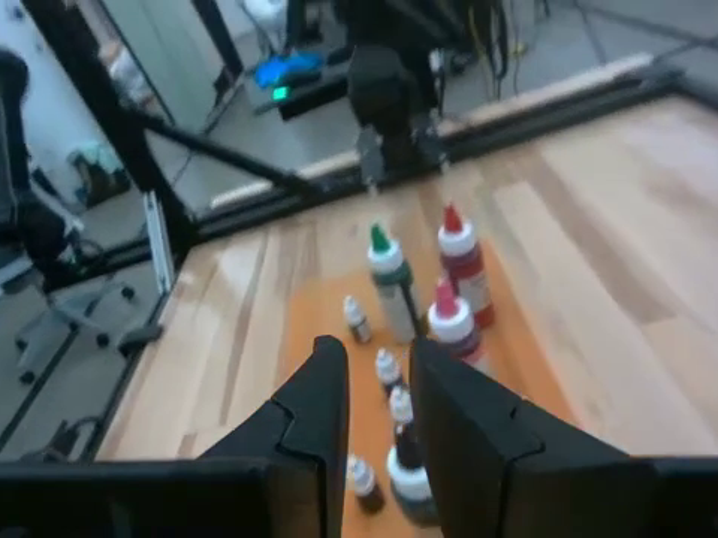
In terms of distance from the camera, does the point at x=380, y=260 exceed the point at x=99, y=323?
no
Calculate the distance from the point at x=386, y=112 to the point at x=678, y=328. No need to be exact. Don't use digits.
eighteen inches
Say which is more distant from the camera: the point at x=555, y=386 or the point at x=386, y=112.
the point at x=386, y=112
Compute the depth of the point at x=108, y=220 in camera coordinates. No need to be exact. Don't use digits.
one hundred forty-three inches
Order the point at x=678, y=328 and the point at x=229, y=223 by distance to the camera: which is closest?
the point at x=678, y=328
